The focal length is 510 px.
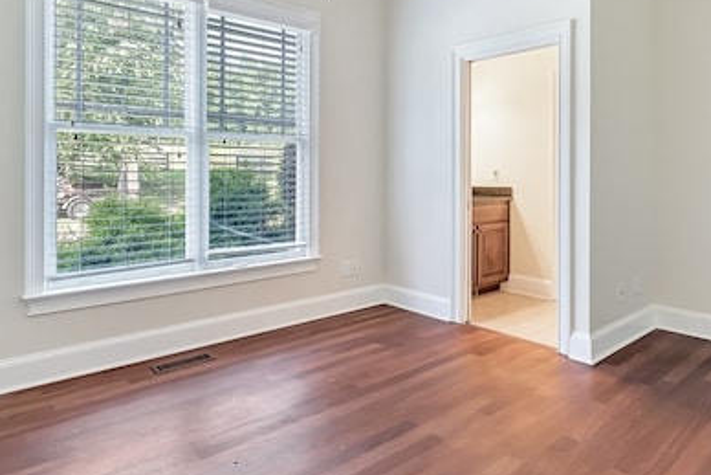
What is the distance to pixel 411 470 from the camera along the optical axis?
2095 millimetres

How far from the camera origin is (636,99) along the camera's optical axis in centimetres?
334

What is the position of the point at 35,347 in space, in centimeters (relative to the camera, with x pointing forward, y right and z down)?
(312, -171, 57)

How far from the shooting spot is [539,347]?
340cm

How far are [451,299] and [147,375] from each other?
2129mm

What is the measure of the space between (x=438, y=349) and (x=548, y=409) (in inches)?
39.8

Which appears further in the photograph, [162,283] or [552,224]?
[552,224]

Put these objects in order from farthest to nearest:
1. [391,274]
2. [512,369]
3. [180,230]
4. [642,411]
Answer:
[391,274], [180,230], [512,369], [642,411]

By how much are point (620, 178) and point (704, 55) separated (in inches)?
44.2

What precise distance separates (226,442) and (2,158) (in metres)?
1.91

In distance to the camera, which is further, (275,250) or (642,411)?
(275,250)

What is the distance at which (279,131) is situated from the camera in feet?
13.0

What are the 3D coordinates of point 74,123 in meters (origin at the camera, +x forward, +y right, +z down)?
(3.11, -1.58, -0.67)

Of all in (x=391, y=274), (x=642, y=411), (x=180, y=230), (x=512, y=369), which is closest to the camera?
(x=642, y=411)

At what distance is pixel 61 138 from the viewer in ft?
10.1

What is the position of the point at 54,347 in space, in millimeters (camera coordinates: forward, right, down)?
(3174, -1640, 587)

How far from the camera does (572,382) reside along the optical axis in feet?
9.28

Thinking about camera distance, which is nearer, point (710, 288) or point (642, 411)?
point (642, 411)

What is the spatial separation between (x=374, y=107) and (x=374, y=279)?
5.00 ft

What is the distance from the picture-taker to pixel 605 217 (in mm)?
3153

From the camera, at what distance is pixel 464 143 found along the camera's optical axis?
3858 mm

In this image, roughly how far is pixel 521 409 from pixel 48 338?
2592mm

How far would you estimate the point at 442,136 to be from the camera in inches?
157
